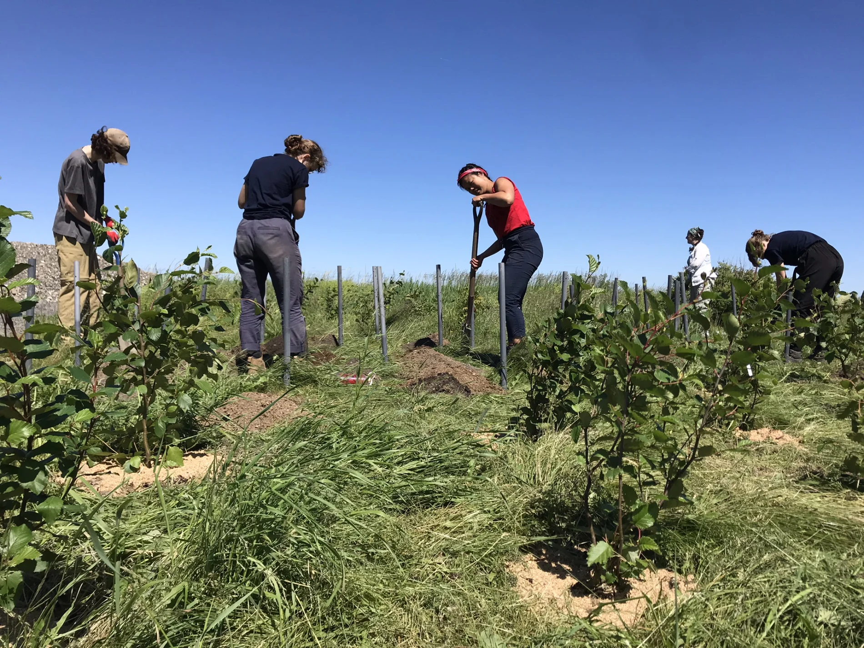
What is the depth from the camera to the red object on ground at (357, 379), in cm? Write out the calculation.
Edge pixels: (339, 379), (376, 378)
Physical size across the line of sight: about 27.3 cm
Size in pixels = sqrt((376 - 339)^2 + (379 - 378)^2) = 37 px
Focal length: about 540 px
Depth = focal length * physical size / size in pixels = 540 * 27.3 / 37 = 398.4 cm
